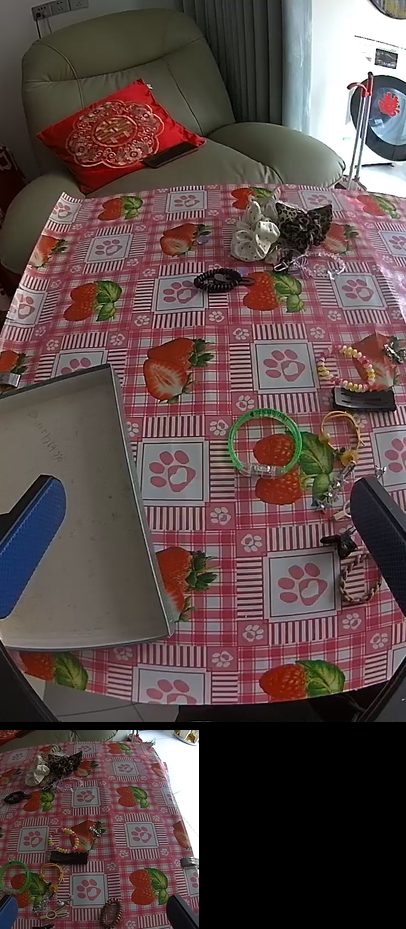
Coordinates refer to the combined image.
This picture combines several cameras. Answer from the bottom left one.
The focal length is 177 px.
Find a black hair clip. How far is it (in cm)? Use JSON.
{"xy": [69, 857], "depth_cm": 37.3}
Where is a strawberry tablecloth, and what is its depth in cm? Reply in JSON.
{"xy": [124, 800], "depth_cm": 45.1}
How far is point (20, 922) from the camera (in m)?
0.32
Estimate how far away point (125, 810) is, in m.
0.44
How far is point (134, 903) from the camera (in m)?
0.33
